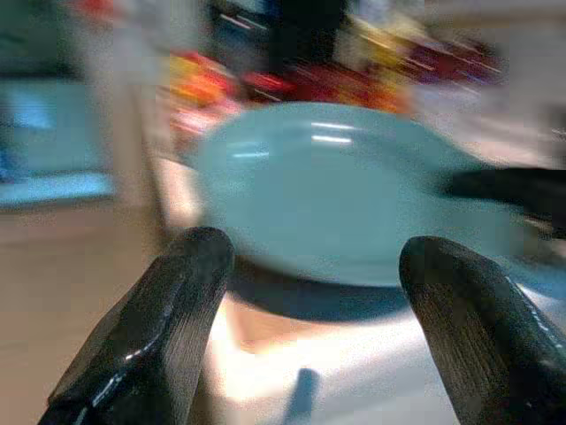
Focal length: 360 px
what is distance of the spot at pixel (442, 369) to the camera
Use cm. 8.0 cm.
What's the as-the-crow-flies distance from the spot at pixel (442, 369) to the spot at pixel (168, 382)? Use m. 0.058 m.
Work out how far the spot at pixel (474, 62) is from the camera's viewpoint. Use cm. 55.2 cm.
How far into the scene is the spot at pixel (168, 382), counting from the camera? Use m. 0.063 m.
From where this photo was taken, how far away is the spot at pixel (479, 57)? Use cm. 55.4 cm.
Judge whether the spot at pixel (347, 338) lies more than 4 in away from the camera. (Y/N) Y.
